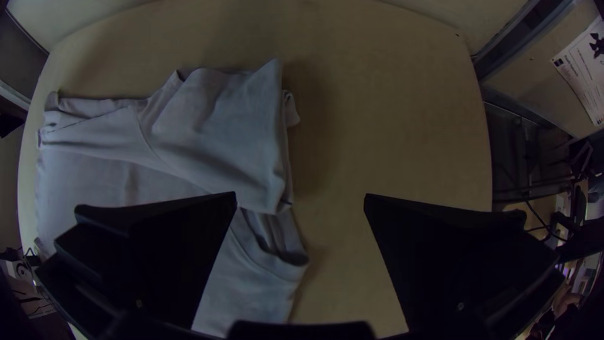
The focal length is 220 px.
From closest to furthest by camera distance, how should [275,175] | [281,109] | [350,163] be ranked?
1. [275,175]
2. [281,109]
3. [350,163]

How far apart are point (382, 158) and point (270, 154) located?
0.131 m

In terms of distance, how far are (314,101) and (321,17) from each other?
5.69 inches

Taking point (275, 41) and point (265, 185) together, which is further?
point (275, 41)

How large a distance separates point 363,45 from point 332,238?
0.254 meters

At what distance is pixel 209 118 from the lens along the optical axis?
0.228 meters

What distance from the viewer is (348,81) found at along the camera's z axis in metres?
0.258

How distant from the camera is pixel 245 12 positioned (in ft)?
0.925

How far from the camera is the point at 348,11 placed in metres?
0.291

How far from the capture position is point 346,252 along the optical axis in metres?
0.211

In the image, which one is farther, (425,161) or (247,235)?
(425,161)

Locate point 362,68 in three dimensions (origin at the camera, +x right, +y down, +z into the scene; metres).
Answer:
(0.080, -0.099, 0.264)

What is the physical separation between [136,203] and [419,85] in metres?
0.410

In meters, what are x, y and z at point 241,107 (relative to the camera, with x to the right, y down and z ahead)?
(-0.065, -0.040, 0.229)

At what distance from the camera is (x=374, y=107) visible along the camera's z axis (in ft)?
0.824

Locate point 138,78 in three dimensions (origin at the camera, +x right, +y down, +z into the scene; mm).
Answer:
(-245, -99, 247)

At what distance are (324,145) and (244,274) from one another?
0.169 m

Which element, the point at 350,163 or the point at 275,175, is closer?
the point at 275,175

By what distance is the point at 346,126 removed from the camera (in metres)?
0.244

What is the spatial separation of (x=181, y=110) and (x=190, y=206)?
0.187 metres

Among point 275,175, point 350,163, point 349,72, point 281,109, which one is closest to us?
point 275,175

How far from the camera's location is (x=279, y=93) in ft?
0.702

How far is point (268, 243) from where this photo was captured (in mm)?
204
